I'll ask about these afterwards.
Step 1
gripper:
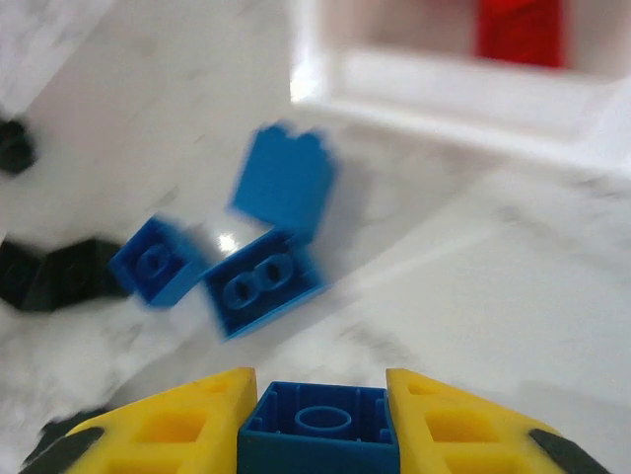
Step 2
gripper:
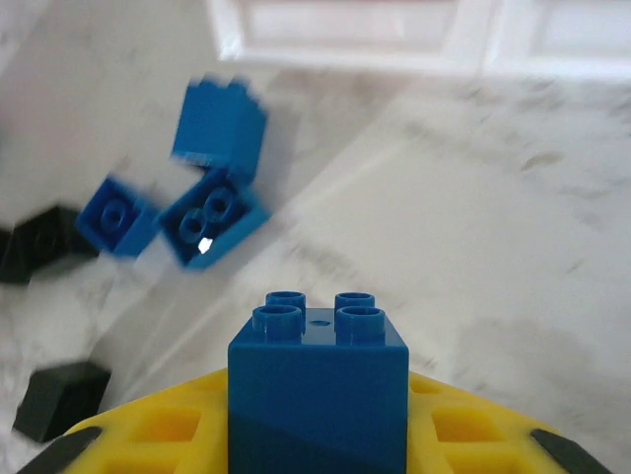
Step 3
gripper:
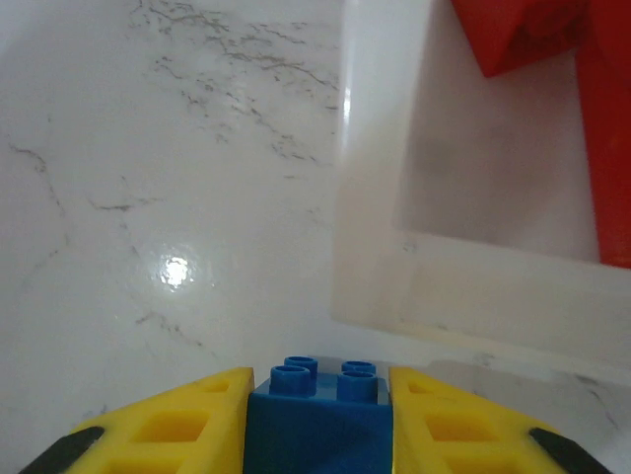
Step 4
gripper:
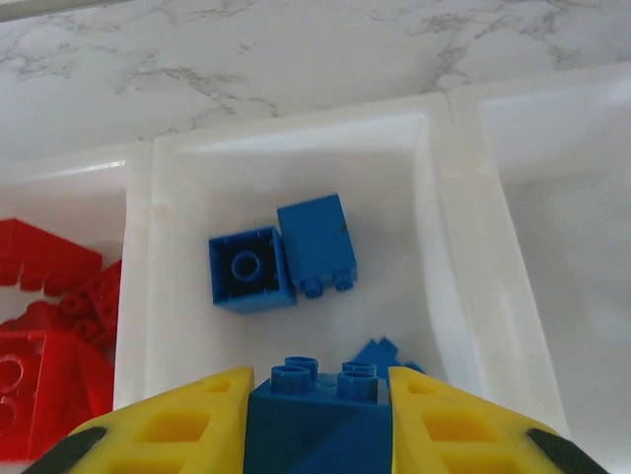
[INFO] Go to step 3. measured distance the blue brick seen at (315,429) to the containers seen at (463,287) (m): 0.042
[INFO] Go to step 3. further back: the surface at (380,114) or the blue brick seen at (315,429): surface at (380,114)
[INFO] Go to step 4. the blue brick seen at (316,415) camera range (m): 0.079
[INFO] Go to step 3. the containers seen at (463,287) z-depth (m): 0.073
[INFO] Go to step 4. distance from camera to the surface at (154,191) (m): 0.153
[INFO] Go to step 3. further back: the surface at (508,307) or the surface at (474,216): surface at (474,216)
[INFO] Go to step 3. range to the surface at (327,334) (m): 0.117
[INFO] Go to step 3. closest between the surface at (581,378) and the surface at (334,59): surface at (581,378)
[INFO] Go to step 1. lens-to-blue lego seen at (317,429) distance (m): 0.086
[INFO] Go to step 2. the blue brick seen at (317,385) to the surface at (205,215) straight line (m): 0.135
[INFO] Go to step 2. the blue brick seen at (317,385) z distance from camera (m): 0.070
